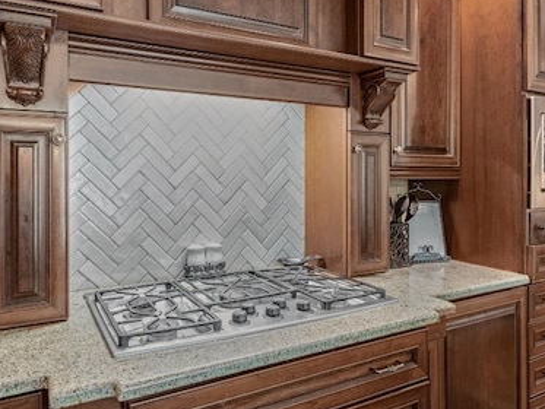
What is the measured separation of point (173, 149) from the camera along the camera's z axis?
1.85 m

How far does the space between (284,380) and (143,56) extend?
3.62 feet

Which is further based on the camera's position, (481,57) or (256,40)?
(481,57)

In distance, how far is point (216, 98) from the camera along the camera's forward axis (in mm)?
1936

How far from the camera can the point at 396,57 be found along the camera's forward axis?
1866mm

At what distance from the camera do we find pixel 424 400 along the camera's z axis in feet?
5.40

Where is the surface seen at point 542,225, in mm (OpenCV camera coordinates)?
(1240, 88, 2240)

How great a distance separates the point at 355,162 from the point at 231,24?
81cm

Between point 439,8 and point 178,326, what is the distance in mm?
1970

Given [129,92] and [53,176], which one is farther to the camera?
[129,92]

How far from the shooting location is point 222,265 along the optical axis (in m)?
1.97

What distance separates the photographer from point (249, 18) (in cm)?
159

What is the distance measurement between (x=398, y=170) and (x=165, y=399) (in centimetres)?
153

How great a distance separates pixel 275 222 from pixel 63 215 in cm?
100

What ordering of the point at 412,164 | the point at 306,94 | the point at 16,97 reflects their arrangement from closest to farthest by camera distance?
the point at 16,97 < the point at 306,94 < the point at 412,164

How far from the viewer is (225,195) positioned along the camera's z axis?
1998 millimetres

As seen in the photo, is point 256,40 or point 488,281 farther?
point 488,281

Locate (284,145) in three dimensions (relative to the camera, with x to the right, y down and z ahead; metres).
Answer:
(0.05, -0.28, 2.15)

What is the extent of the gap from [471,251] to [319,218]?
837 mm

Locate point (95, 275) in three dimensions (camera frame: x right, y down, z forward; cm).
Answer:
(-66, 26, 172)

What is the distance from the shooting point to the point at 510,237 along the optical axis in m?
2.25

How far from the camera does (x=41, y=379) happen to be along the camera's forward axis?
1067 millimetres

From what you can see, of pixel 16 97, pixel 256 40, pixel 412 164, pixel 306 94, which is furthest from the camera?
pixel 412 164
